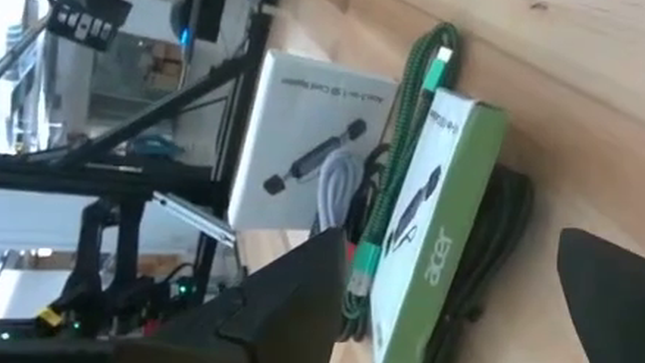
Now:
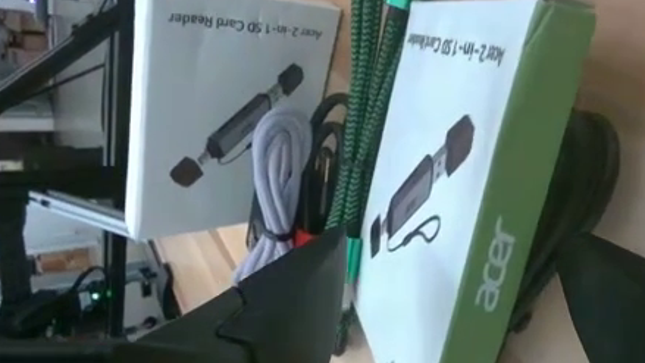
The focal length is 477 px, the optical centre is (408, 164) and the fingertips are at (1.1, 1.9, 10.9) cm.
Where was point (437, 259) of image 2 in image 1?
[410, 253]
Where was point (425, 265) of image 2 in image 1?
[404, 257]
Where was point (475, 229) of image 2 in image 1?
[427, 232]
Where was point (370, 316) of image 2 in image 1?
[375, 297]
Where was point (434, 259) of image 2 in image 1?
[408, 253]
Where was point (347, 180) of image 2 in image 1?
[379, 204]
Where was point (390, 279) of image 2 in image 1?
[389, 270]
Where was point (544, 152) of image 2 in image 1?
[474, 188]
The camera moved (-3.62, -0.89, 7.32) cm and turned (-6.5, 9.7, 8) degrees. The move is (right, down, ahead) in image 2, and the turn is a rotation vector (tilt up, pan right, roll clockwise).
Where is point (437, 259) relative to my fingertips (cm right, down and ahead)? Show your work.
In image 1: (410, 253)
Lens distortion: small
Corrected for the turn = (410, 253) rotated by (6.5, -9.7, -8) degrees = (338, 203)
Parallax in x = 338 - 437 = -99 px
Pixels from centre = 338 - 408 = -70 px
Depth = (focal length * move right - pixels from centre * move ahead) / parallax = (477 * (-3.62) - (-70) * 7.32) / (-99) = (-1726.74 - (-512.4)) / (-99) = -1214.34 / (-99) = 12.3 cm
Right of the camera = (x - centre x) * depth / focal length = (437 - 408) * 12.3 / 477 = 0.7 cm
Down from the camera = (y - centre y) * depth / focal length = (259 - 164) * 12.3 / 477 = 2.4 cm
Offset = (right, down, depth) - fingertips = (0.7, 2.4, 12.3) - (1.1, 1.9, 10.9) = (-0.4, 0.5, 1.4) cm
Is that point where the fingertips would close? maybe
